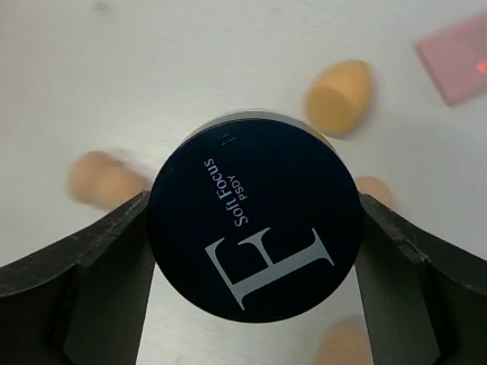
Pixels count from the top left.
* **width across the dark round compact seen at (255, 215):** 6.2 centimetres
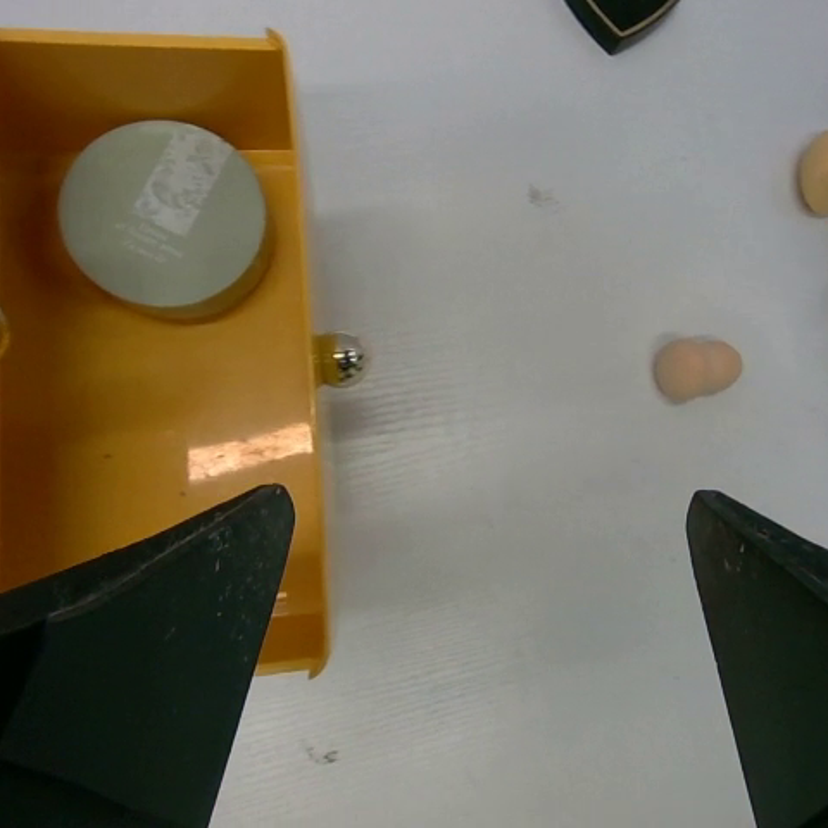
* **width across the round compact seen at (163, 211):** 7.6 centimetres
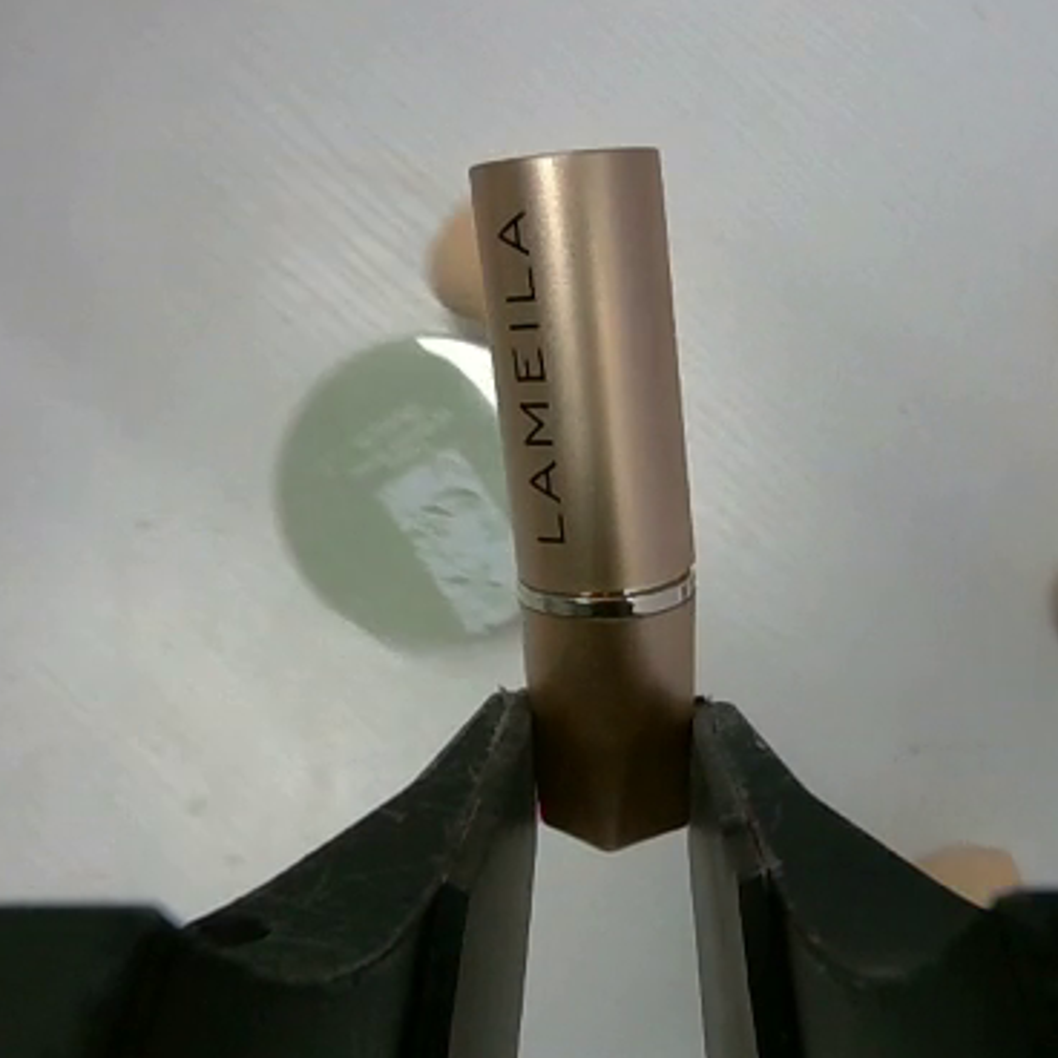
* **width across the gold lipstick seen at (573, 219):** 2.0 centimetres
